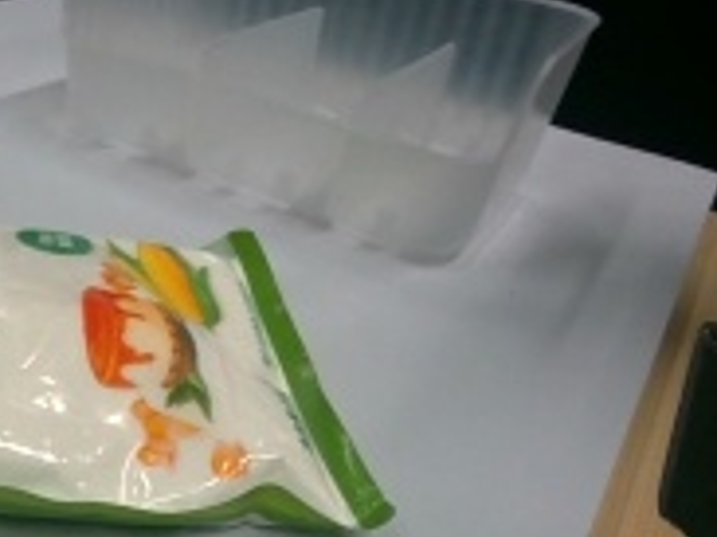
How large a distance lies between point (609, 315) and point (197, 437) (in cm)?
21.9

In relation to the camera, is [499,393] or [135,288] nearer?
[135,288]

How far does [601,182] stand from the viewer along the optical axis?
1.708ft

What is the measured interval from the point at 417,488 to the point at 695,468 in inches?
6.83

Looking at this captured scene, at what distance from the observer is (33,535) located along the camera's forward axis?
0.206 metres

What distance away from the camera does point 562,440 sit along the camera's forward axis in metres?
0.297

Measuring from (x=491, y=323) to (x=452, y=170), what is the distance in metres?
0.063

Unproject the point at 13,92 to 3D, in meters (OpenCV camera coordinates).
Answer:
(-0.198, -0.103, 0.470)

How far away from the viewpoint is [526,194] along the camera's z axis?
483 millimetres

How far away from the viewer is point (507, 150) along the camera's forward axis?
1.193ft

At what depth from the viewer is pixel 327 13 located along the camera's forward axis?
0.493 metres

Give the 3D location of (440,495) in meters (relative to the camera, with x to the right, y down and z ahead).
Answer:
(0.023, 0.067, 0.258)

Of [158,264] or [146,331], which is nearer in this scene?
[146,331]

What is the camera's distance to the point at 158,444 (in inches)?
8.30

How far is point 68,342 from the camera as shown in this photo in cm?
22.2

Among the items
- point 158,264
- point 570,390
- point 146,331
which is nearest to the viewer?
point 146,331

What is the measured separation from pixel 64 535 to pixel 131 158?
0.812 ft

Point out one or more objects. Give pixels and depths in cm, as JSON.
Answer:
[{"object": "bag", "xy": [17, 370], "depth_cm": 20.7}, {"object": "tray", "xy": [331, 76], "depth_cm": 50.4}]
